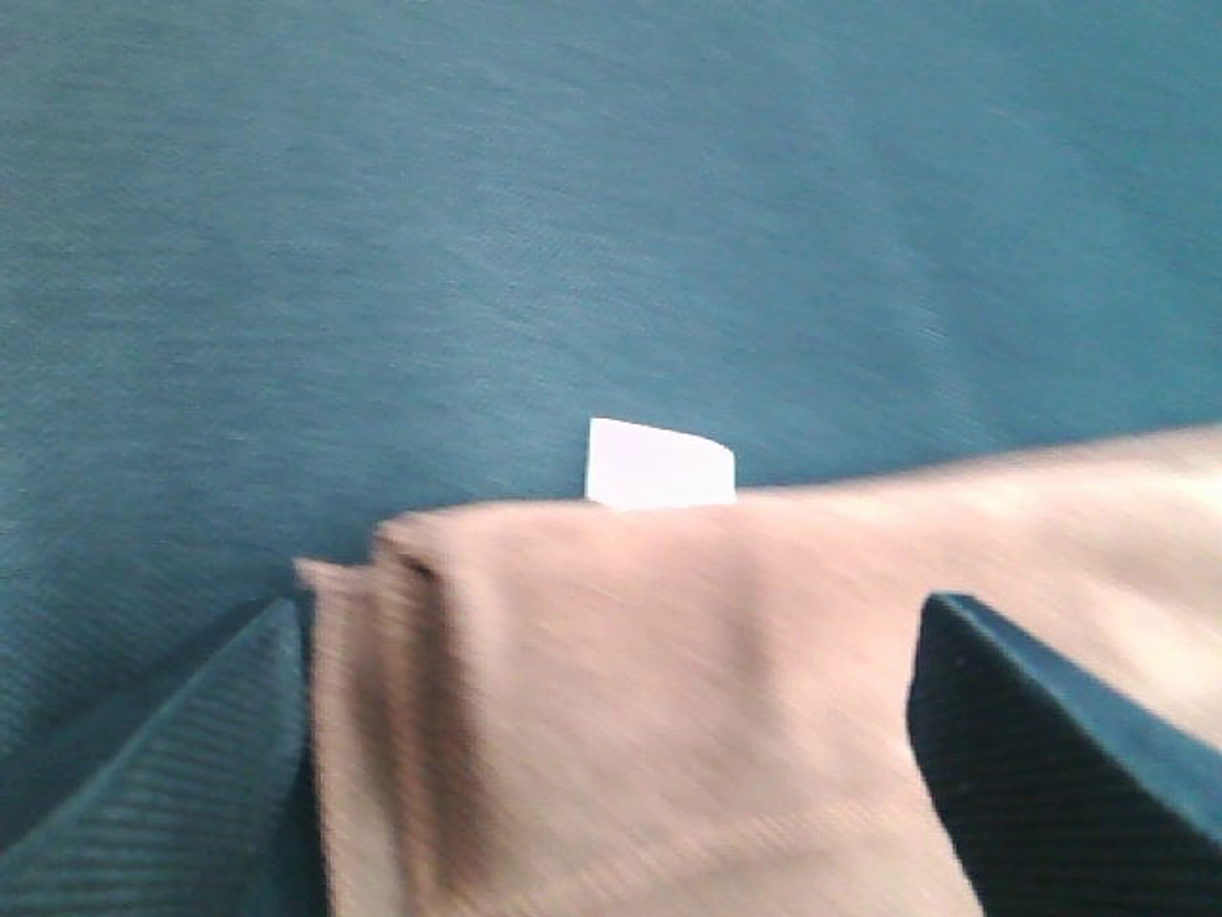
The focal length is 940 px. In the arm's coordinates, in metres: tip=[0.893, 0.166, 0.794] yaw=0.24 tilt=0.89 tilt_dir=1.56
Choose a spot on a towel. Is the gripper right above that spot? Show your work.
Towel: at (587, 707)
Going straight down, the gripper lands at: (519, 727)
Error right in the picture ≈ 0.012 m
Error up in the picture ≈ 0.004 m
Picture right, in the arm's axes = (cos(yaw), sin(yaw)) = (cos(0.24), sin(0.24)) = (0.971, 0.238)
Picture up, in the arm's axes = (-sin(yaw), cos(yaw)) = (-0.238, 0.971)
Move = error right * picture right + error up * picture up = 0.012 * (0.971, 0.238) + 0.004 * (-0.238, 0.971) = (0.011, 0.007) m
New position = tip + move = (0.893, 0.166) + (0.011, 0.007) = (0.904, 0.173) m
Length of the move = sqrt(0.011^2 + 0.007^2) = 0.013 m
Lined up (within 0.02 m)? 0.013 < 0.02, so yes
